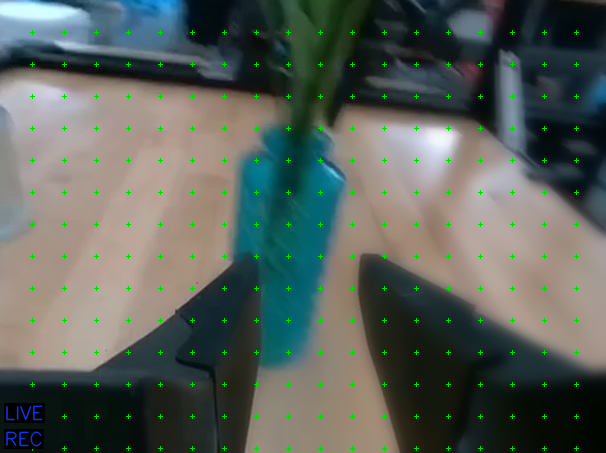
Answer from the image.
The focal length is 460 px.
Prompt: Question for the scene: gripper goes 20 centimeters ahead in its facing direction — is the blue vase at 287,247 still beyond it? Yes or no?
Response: No.

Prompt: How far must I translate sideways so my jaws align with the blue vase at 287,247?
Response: Laterally, the blue vase at 287,247 lies away from the gripper tips by 0.2 centimeters left.

